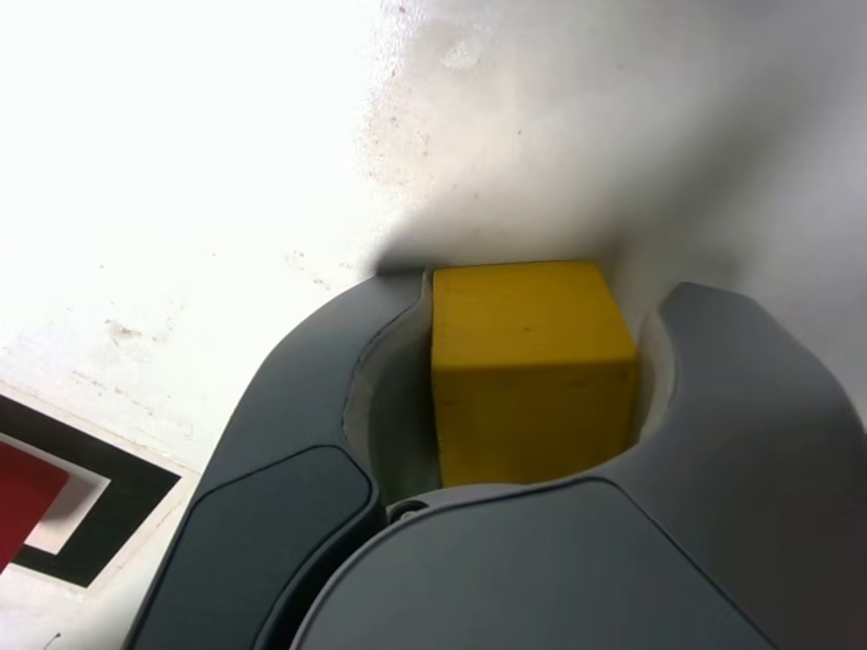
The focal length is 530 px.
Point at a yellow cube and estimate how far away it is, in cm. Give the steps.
Pixel: (531, 373)
Endpoints: (431, 377), (638, 367)
Size in the image = sqrt((638 - 431)**2 + (377 - 367)**2) = 207 px
Physical size ~ 3.9 cm
Distance = focal length * physical size / size in the image = 530 * 3.9 / 207 = 10.0 cm
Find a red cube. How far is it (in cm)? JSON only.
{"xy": [22, 494], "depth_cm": 16.8}
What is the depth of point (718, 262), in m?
0.131
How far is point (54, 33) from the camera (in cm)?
10.4
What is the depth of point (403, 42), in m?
0.104
